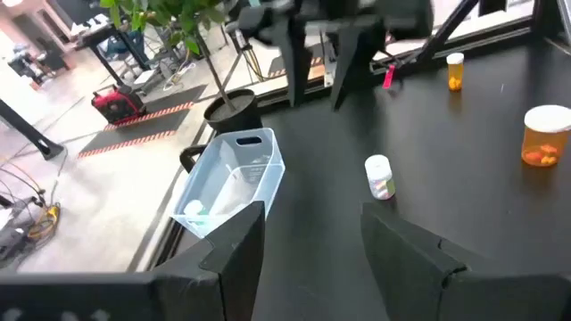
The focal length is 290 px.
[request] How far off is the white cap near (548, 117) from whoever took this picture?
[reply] I'd estimate 345 millimetres.
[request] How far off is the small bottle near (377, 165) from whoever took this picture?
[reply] I'd estimate 395 millimetres.
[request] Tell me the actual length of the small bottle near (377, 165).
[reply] Approximately 67 millimetres.
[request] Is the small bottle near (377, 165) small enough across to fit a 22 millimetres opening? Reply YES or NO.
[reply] NO.
